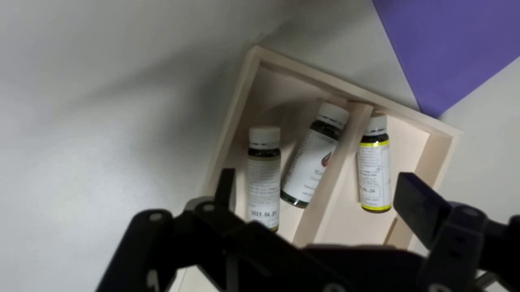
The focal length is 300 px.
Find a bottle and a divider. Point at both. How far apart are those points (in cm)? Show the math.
Bottle: at (323, 132), depth ≈ 21.0 cm
Divider: at (313, 221), depth ≈ 22.6 cm
Difference across the image ≈ 6.7 cm
Depth difference = 22.6 - 21.0 = 1.6 cm
Straight-line distance = sqrt(difference across the image^2 + depth difference^2) = sqrt(6.7^2 + 1.6^2) = 6.9 cm
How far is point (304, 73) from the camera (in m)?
0.20
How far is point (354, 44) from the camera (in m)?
0.23
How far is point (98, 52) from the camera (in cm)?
18.5
